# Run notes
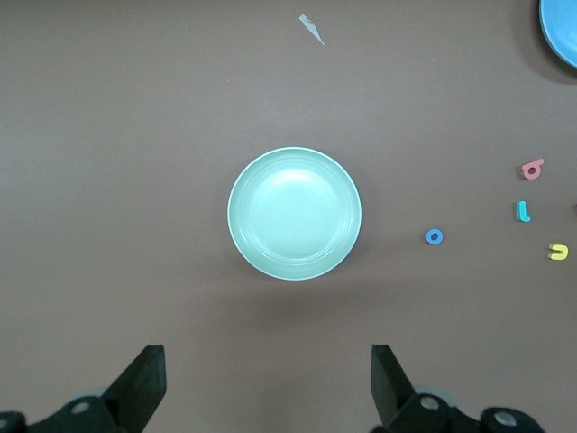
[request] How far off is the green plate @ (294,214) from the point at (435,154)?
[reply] 23 centimetres
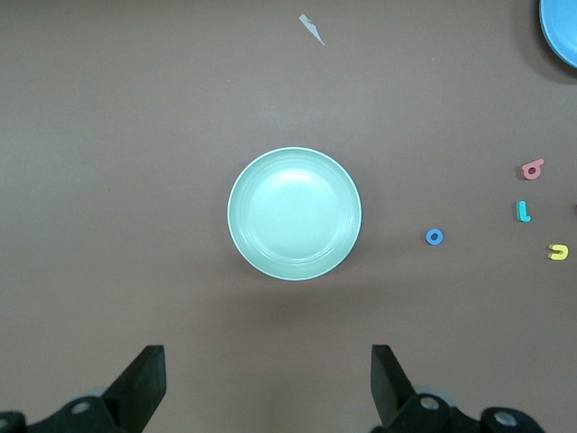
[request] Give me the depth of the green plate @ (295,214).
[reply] 53 centimetres
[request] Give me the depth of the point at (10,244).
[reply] 56 centimetres
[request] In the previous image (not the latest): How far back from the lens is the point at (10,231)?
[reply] 56 centimetres
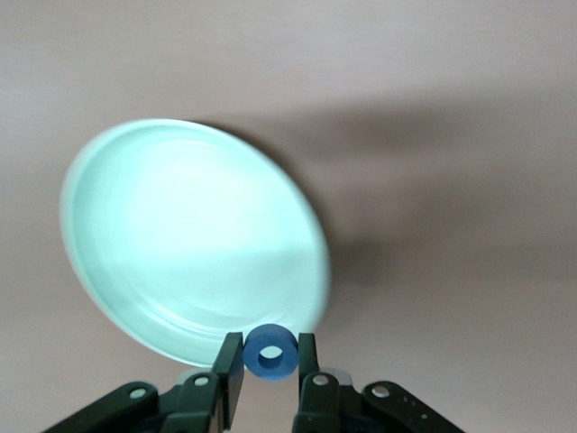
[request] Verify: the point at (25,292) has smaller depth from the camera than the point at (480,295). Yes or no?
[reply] no
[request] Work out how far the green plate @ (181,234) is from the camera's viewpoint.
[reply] 26 centimetres
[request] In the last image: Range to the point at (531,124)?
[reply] 19 centimetres
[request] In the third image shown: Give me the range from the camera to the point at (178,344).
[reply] 29 centimetres
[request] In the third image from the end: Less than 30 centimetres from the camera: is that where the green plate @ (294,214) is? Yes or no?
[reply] no
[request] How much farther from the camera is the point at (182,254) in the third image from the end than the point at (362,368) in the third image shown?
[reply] 27 centimetres
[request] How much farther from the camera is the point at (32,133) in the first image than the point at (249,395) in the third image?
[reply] 21 centimetres
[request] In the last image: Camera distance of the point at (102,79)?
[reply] 23 centimetres
